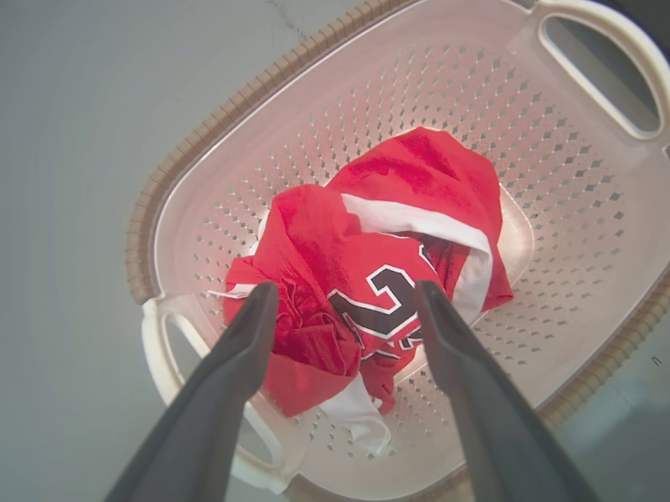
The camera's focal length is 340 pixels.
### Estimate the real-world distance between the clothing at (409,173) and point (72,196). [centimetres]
35.3 cm.

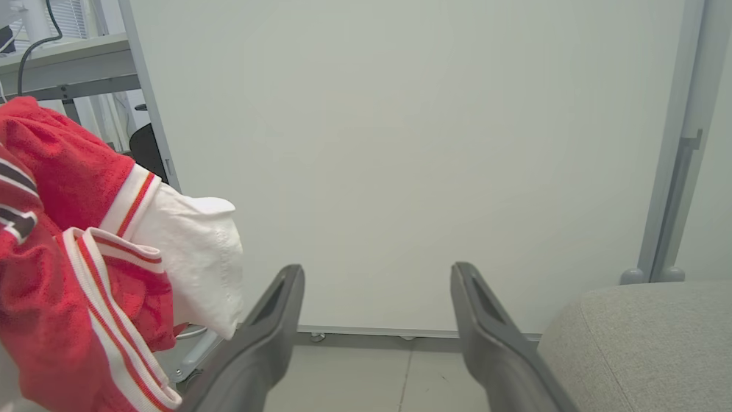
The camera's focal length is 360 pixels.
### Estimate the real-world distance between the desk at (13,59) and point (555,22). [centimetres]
117.6 cm.

